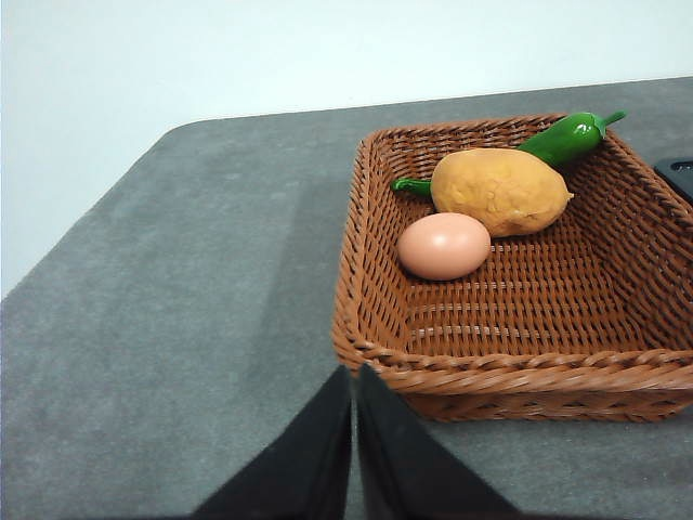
| est. distance the egg at pixel column 443, row 245 to the green pepper at pixel column 565, row 137 (cm) | 15 |
| distance between the lumpy yellow-brown potato at pixel column 500, row 192 and pixel column 609, row 298 (cm) | 9 |
| dist pixel column 561, row 139 to pixel column 122, row 497 (cm) | 36 |
| the egg at pixel column 443, row 245 range from camera (cm) | 30 |
| viewer distance to the lumpy yellow-brown potato at pixel column 500, row 192 (cm) | 33 |
| more remote of the green pepper at pixel column 565, row 137 and pixel column 246, row 114 | pixel column 246, row 114 |
| pixel column 167, row 503 distance from pixel column 627, row 328 (cm) | 25 |
